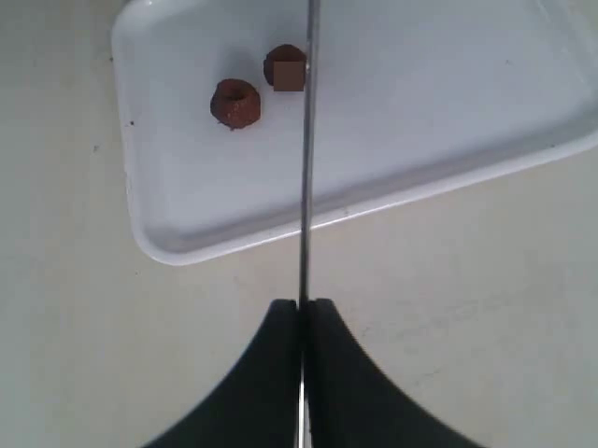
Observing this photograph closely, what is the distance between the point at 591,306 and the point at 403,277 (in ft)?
0.269

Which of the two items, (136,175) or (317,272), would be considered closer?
(317,272)

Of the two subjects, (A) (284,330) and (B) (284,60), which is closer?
(A) (284,330)

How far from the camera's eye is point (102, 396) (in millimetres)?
238

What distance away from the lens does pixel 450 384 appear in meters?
0.208

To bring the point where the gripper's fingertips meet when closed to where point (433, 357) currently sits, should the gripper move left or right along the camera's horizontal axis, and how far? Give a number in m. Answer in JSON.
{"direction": "right", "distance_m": 0.061}

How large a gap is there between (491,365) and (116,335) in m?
0.187

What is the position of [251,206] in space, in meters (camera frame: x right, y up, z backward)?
(-0.025, -0.001, -0.254)

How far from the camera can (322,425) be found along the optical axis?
7.3cm

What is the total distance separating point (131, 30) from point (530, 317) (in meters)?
0.292

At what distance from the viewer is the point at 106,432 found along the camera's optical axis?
0.232m

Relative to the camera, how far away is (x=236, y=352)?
0.232 metres

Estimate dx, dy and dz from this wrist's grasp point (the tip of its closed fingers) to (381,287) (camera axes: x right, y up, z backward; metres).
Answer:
(0.040, -0.007, -0.107)

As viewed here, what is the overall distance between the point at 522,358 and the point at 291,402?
0.170 meters

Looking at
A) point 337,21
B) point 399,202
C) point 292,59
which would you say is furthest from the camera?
point 337,21

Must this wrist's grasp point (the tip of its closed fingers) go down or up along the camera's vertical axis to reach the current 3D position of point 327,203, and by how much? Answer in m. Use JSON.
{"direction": "up", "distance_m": 0.035}

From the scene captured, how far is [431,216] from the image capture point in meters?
0.234

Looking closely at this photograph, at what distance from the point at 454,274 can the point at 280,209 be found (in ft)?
0.310

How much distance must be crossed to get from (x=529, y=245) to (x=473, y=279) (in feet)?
0.101

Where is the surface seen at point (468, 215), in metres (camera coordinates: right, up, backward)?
(0.085, -0.005, -0.230)

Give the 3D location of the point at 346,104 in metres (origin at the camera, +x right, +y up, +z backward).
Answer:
(0.028, 0.058, -0.263)

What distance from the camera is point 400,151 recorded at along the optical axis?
247 mm

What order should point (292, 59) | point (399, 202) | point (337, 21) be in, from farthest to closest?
point (337, 21) > point (292, 59) > point (399, 202)

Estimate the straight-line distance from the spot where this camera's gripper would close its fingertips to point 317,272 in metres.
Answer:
0.117

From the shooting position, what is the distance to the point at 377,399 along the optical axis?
73 millimetres

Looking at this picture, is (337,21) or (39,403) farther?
(337,21)

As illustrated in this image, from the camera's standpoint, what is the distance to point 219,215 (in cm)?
25.7
